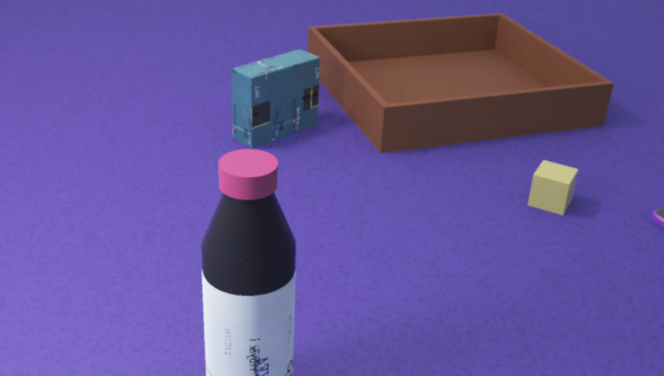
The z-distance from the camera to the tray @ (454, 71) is 0.972 m.
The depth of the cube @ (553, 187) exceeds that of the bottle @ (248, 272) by 0.274 m.
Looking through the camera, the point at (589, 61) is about 1.031 m away.
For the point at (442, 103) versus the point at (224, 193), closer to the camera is the point at (224, 193).
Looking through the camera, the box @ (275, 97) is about 0.779 m away.
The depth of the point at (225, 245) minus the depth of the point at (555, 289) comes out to -0.188 m.
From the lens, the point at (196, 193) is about 0.708 m away.
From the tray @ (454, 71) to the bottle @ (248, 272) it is 0.609 m.
